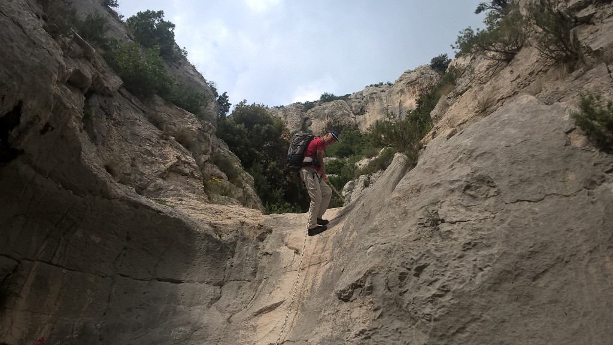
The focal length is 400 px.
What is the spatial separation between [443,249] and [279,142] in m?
14.5

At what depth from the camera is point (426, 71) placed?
37.5 m

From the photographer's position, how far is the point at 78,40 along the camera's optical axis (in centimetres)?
1000

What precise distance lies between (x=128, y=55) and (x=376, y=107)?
32706 millimetres

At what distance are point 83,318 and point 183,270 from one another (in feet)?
5.31

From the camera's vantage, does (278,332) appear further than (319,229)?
No

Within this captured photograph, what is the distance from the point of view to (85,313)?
581 centimetres

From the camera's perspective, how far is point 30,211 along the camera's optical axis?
5.81 m

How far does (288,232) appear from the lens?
8078mm

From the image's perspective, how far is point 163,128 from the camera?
12.0 m

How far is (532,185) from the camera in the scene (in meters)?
4.23

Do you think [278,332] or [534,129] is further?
[278,332]

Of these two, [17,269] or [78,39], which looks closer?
[17,269]

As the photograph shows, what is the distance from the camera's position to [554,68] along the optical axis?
5922 mm

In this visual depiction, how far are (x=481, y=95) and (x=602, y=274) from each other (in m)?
4.40

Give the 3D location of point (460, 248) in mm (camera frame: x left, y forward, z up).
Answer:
(-1610, 4215, -794)

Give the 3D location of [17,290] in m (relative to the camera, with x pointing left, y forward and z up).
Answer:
(3.89, 5.43, -1.59)

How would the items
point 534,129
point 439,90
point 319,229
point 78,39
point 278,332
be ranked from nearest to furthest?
1. point 534,129
2. point 278,332
3. point 319,229
4. point 78,39
5. point 439,90

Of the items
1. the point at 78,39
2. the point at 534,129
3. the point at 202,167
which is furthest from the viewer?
the point at 202,167

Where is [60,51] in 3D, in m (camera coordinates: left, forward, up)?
(4.15, 6.80, 2.04)

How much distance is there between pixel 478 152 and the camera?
499 centimetres

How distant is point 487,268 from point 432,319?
0.73 meters

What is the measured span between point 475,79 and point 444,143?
324 cm
